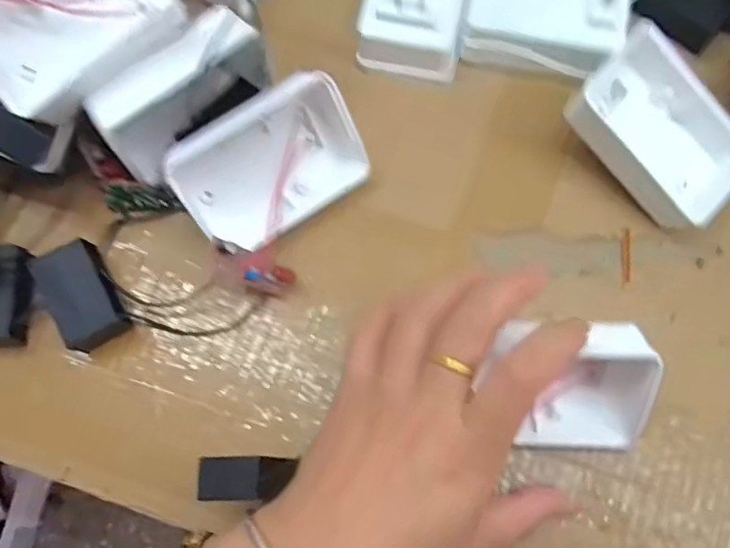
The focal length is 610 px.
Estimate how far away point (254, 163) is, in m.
0.28
